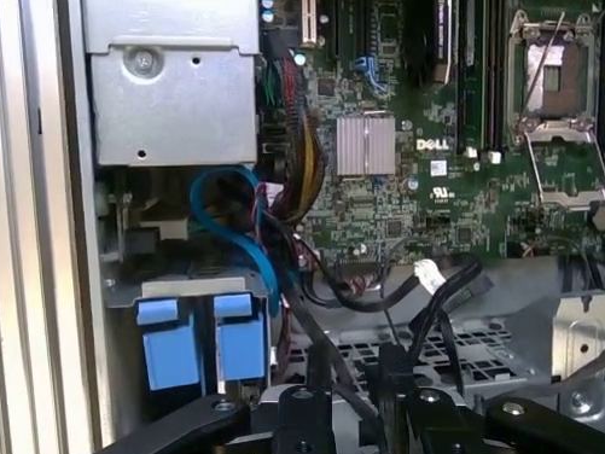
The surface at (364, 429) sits 12 in from the camera.
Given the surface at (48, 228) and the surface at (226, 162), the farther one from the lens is the surface at (48, 228).
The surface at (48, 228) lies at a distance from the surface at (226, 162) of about 9 in.
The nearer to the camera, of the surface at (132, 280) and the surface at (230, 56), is the surface at (230, 56).
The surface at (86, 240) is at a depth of 7 in.
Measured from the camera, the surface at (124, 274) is 9 in away.
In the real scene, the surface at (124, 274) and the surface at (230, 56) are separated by 4 in, point to point.
